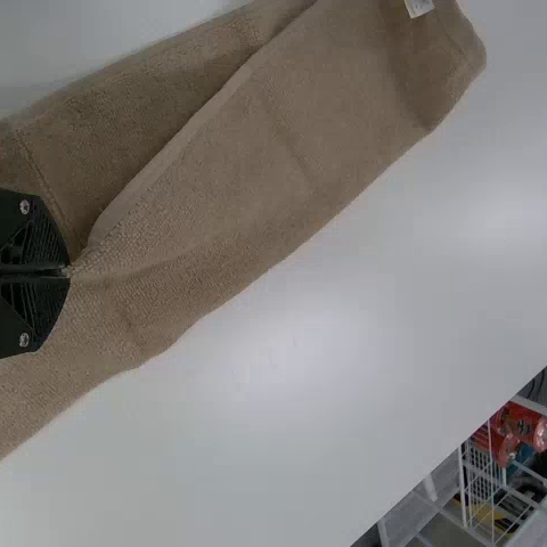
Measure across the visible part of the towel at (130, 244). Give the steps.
True span ≈ 18.1 cm
Opposite edges: (32, 107), (189, 325)
Apparent span = √((189 − 32)² + (325 − 107)²) = 269 px
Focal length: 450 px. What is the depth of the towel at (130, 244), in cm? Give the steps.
Depth = focal length × true span ÷ apparent span = 450 × 18.1 ÷ 269 = 30.3 cm
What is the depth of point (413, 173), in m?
0.446
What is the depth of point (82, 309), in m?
0.291
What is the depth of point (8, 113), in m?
0.257
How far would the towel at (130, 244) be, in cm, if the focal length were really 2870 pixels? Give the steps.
Depth = focal length × true span ÷ apparent span = 2870 × 18.1 ÷ 269 = 193.1 cm
